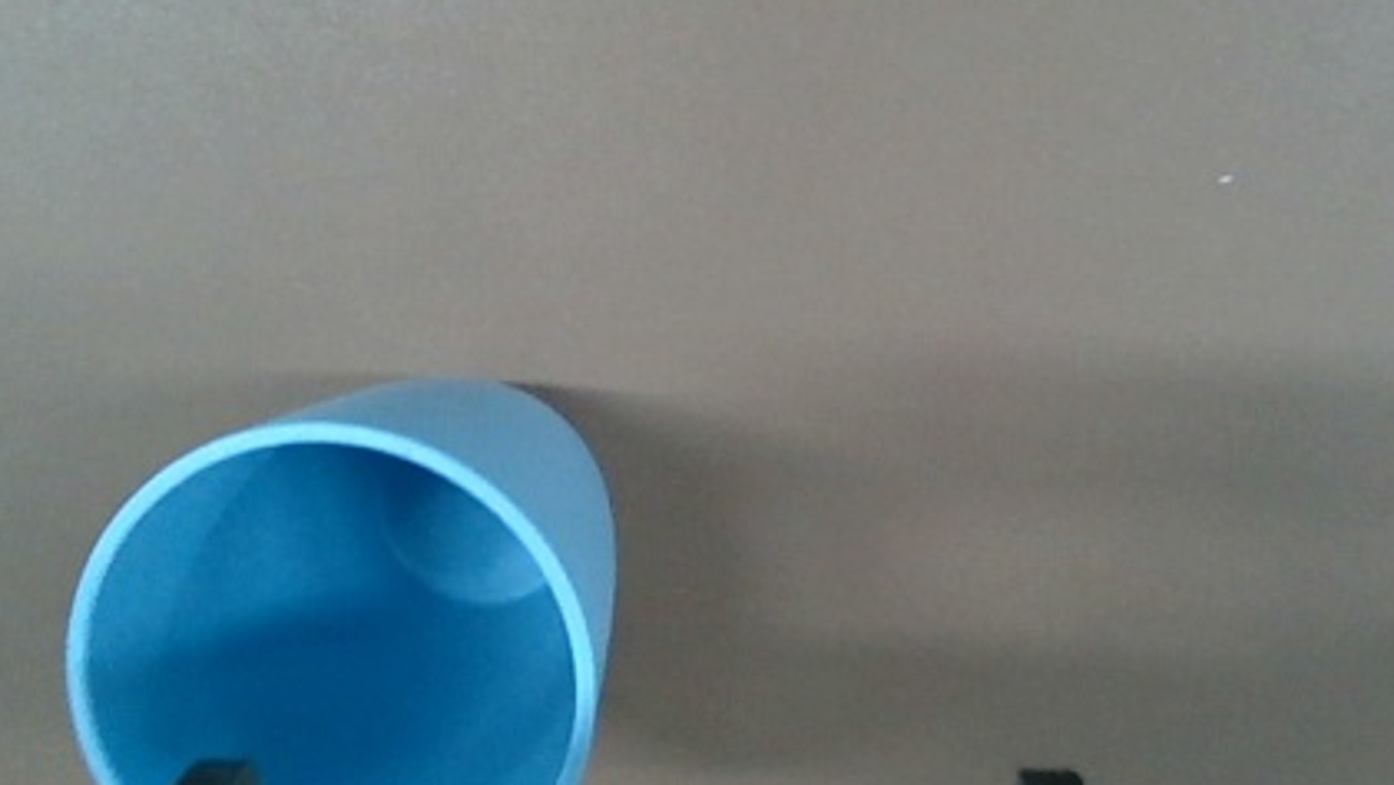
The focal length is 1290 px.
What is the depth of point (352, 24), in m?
0.278
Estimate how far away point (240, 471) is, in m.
0.220
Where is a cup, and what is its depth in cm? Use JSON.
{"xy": [352, 594], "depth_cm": 27.6}
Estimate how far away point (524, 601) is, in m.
0.293
